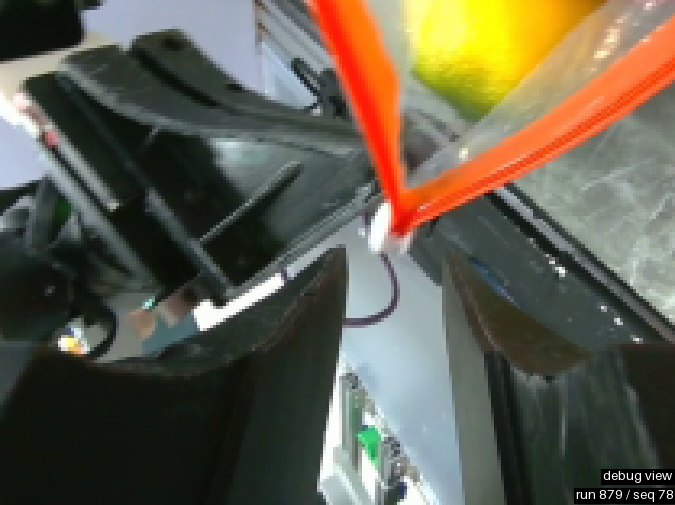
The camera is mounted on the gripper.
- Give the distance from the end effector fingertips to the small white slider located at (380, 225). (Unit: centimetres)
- 1.3 centimetres
